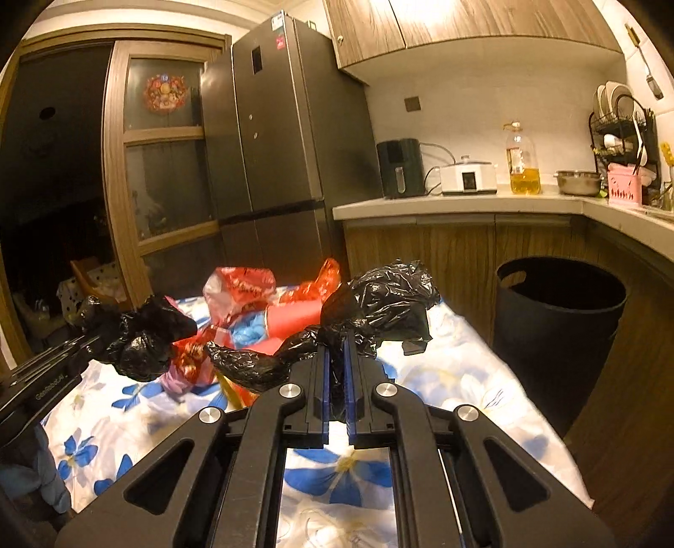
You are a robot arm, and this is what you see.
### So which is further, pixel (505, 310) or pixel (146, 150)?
pixel (146, 150)

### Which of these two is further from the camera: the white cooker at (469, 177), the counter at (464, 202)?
the white cooker

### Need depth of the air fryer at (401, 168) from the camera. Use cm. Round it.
approx. 115 centimetres

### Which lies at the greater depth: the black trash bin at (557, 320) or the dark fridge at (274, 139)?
the dark fridge

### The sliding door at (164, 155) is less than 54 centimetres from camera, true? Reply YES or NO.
NO

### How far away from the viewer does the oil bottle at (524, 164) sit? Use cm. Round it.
approx. 87 centimetres

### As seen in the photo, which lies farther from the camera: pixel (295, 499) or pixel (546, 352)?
pixel (546, 352)

